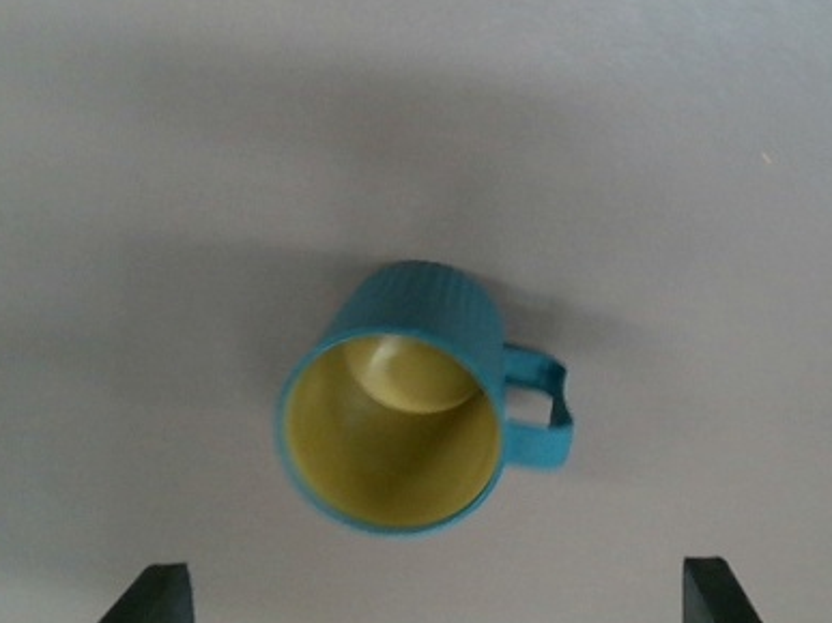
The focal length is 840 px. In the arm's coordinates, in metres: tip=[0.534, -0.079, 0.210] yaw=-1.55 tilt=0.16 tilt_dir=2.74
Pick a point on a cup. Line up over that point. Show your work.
Cup: at (398, 439)
Going straight down, the gripper lands at: (495, 281)
Offset right in the picture ≈ -0.041 m
Offset up in the picture ≈ -0.066 m
Picture right, in the arm's axes = (cos(yaw), sin(yaw)) = (cos(-1.55), sin(-1.55)) = (0.021, -1.000)
Picture up, in the arm's axes = (-sin(yaw), cos(yaw)) = (1.000, 0.021)
Move = offset right · picture right + offset up · picture up = -0.041 · (0.021, -1.000) + (-0.066) · (1.000, 0.021) = (-0.067, 0.040) m
New position = tip + move = (0.534, -0.079) + (-0.067, 0.040) = (0.467, -0.039) m
Distance to move = √((-0.067)² + 0.040²) = 0.078 m
Lined up already (within 0.02 m)? 0.078 ≥ 0.02, so no
